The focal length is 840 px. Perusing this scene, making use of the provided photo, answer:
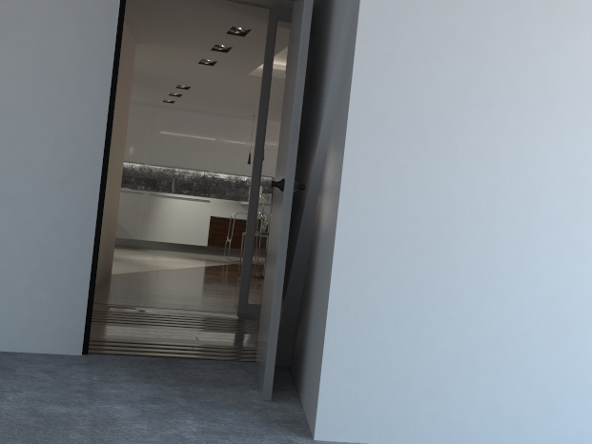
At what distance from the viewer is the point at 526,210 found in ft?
10.6

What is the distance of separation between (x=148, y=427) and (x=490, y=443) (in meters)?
1.30

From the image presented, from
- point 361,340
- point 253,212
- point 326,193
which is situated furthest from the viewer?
point 253,212

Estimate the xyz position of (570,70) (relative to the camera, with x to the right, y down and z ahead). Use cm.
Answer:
(108, -59, 323)

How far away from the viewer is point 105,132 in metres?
4.38

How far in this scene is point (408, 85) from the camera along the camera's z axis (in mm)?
3167

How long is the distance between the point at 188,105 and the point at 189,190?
75.3 inches

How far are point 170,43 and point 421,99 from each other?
612 cm

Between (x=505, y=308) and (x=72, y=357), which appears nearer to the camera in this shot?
(x=505, y=308)

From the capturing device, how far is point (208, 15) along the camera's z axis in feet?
24.2

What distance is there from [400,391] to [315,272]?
782mm

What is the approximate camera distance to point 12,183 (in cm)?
428

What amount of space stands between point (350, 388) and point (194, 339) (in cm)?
226

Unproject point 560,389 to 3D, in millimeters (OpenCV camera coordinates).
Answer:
(1035, 656, 3246)

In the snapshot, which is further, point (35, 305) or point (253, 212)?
point (253, 212)

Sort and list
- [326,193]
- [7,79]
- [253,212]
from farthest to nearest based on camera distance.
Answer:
[253,212] > [7,79] > [326,193]

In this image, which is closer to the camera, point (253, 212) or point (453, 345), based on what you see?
point (453, 345)

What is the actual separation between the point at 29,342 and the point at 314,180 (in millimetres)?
1690

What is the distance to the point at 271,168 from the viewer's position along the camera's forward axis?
270 inches

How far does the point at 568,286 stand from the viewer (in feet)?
10.6

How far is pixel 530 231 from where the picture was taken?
3223 millimetres

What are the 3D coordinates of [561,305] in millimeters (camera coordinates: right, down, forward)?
(1042, 327, 3241)

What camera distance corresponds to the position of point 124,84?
8.49 metres
